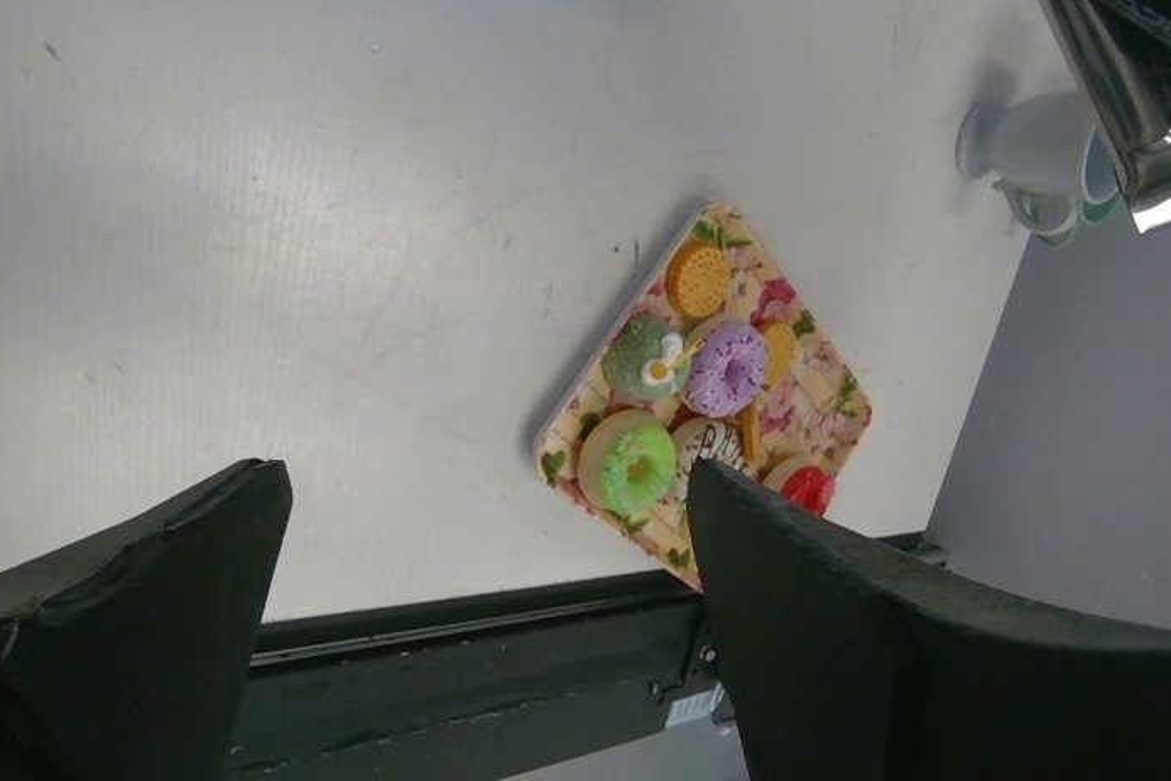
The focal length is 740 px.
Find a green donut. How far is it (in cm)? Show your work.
Location: (636, 349)
Opposite edges: (623, 395), (673, 328)
Span in pixels = √((673 − 623)² + (395 − 328)²) = 84 px
True span ≈ 5.1 cm
Distance = focal length × true span / span in pixels = 740 × 5.1 / 84 = 44.9 cm
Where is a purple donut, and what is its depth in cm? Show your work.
Location: (730, 362)
Opposite edges: (705, 415), (750, 325)
Span in pixels = √((750 − 705)² + (415 − 325)²) = 101 px
True span ≈ 6.5 cm
Distance = focal length × true span / span in pixels = 740 × 6.5 / 101 = 47.6 cm
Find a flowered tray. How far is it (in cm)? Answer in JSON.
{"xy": [815, 413], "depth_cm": 60.1}
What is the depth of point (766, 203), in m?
0.505
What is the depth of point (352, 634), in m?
0.451
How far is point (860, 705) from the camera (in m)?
0.079
